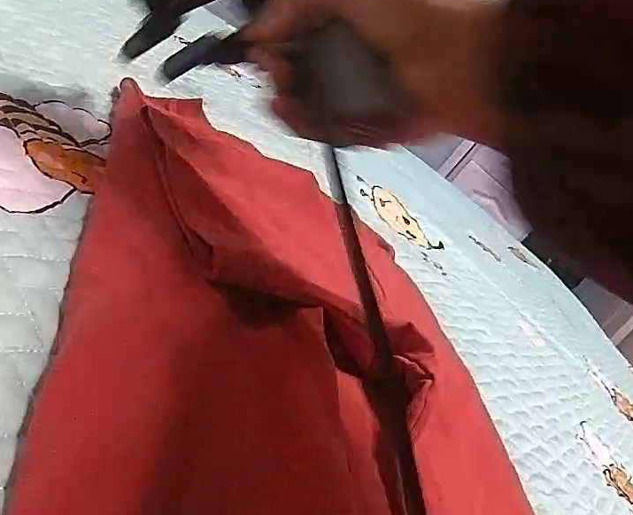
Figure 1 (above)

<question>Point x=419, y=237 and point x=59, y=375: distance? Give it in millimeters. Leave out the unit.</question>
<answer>581</answer>
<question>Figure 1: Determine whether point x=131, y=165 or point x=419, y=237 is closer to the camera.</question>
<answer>point x=131, y=165</answer>
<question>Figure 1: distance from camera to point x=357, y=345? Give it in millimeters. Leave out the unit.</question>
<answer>289</answer>
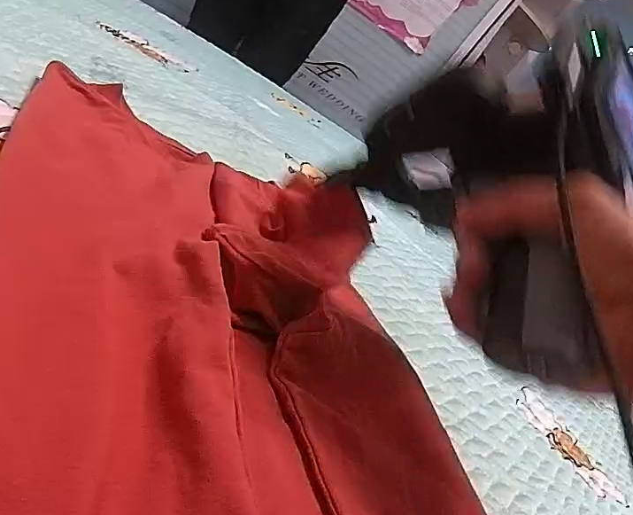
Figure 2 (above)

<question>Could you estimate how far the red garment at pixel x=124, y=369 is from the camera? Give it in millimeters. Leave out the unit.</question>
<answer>199</answer>
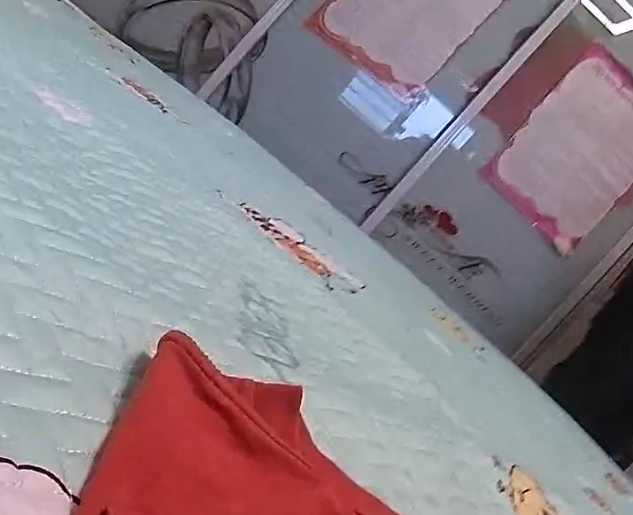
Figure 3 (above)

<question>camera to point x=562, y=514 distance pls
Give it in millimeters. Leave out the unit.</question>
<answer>524</answer>
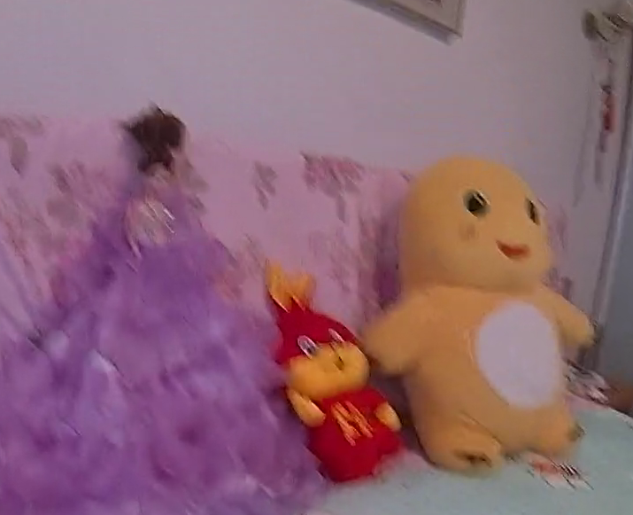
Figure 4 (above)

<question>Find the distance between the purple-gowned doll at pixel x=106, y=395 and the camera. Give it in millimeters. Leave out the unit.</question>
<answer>774</answer>
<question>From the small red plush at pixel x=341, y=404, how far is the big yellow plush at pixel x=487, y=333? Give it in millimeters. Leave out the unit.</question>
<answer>331</answer>
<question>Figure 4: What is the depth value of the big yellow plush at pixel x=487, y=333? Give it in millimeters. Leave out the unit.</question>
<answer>1184</answer>
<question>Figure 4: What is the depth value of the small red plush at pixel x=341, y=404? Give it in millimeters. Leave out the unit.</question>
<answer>1032</answer>
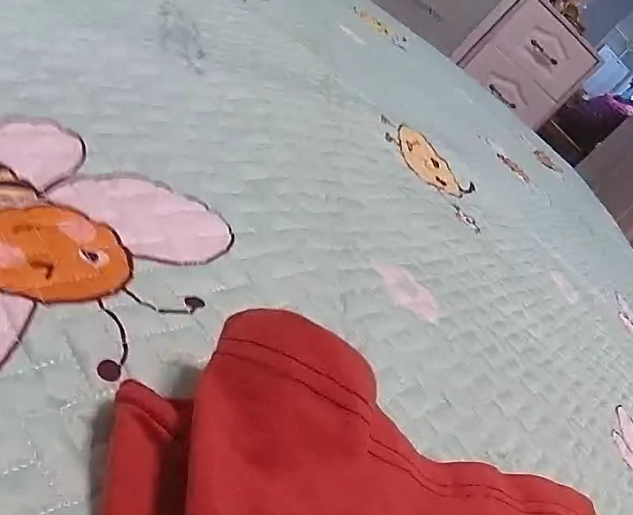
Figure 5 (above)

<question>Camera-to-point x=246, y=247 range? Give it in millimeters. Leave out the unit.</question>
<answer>312</answer>
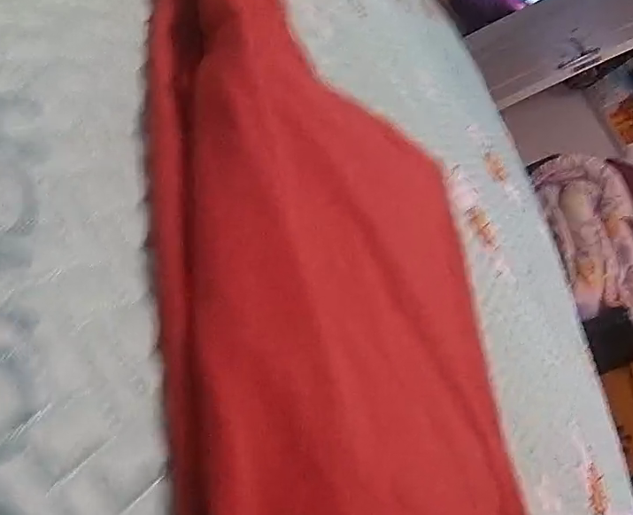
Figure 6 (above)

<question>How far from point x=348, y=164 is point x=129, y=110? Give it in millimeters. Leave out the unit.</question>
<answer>127</answer>
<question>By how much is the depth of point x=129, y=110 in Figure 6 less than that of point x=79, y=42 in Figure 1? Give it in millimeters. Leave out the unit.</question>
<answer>261</answer>
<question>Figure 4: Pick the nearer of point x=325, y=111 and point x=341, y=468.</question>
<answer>point x=341, y=468</answer>
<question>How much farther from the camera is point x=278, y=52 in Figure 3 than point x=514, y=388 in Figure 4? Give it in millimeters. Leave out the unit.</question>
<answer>852</answer>
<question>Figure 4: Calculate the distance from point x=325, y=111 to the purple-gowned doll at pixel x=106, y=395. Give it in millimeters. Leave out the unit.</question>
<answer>819</answer>
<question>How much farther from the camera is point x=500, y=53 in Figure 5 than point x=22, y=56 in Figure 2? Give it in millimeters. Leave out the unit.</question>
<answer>1774</answer>
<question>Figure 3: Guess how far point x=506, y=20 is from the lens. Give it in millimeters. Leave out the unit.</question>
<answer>1970</answer>
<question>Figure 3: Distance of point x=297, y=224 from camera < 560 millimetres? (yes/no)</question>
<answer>No</answer>
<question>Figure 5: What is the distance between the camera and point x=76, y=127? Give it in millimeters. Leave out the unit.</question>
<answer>297</answer>
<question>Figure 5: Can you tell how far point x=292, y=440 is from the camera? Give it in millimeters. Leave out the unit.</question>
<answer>197</answer>
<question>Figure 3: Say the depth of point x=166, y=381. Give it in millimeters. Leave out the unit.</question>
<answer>216</answer>
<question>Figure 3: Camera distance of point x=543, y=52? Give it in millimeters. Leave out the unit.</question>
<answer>1963</answer>
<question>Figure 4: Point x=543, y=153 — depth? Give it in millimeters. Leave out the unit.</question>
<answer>2001</answer>
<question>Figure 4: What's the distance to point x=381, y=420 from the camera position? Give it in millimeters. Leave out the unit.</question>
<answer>1057</answer>
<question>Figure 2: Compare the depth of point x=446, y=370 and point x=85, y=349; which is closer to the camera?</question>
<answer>point x=85, y=349</answer>
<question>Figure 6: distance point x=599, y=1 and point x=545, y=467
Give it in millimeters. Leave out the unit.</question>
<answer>2985</answer>
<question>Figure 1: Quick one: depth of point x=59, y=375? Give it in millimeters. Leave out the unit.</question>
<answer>166</answer>
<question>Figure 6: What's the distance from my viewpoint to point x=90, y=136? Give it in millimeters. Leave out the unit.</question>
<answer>200</answer>
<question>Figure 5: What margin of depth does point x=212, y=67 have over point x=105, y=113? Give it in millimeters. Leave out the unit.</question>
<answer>137</answer>
